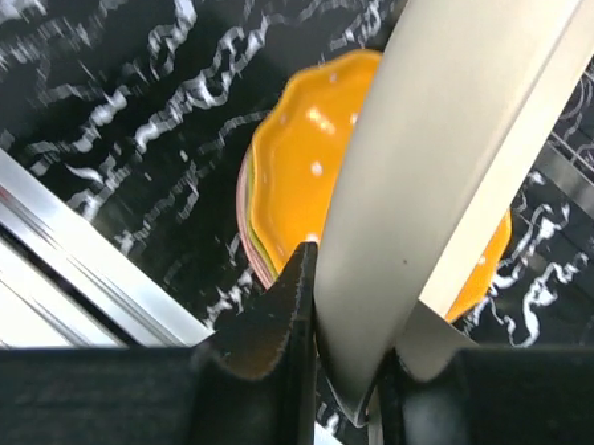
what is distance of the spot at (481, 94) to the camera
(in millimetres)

It's about 68 mm away.

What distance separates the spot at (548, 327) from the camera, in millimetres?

About 430 mm.

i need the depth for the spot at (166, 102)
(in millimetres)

The spot at (166, 102) sits about 404 mm away.

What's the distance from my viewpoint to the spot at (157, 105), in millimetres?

Roughly 401 mm from the viewpoint.

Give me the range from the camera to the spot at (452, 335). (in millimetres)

83 mm or so.

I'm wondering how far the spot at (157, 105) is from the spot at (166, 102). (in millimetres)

The distance is about 7 mm.

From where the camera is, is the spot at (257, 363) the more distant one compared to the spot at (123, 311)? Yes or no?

No.

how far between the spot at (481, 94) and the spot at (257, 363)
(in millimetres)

It's about 48 mm.

